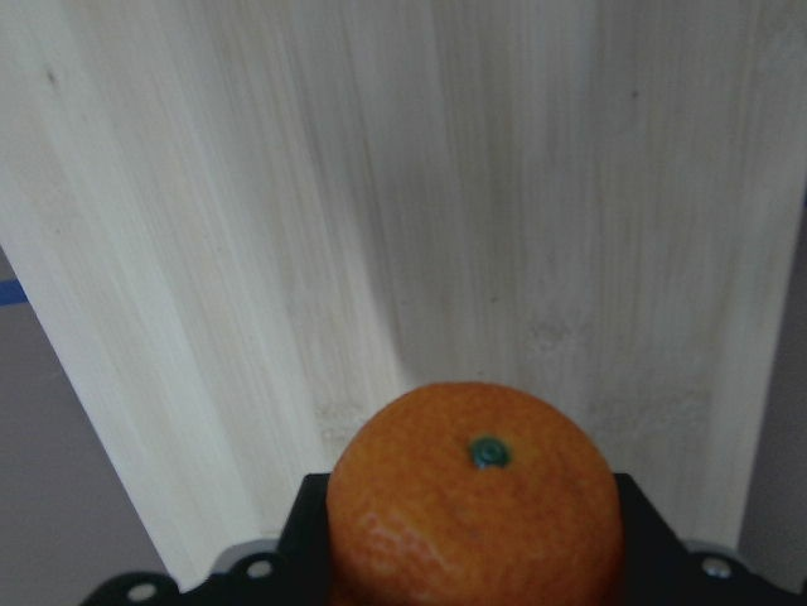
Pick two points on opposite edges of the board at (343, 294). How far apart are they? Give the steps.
Physical size ≈ 24.6 cm
Endpoints: (27, 294), (784, 294)
Size in pixels = 784 − 27 = 757 px
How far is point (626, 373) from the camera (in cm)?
18.6
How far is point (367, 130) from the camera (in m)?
0.160
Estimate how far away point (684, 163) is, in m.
0.153
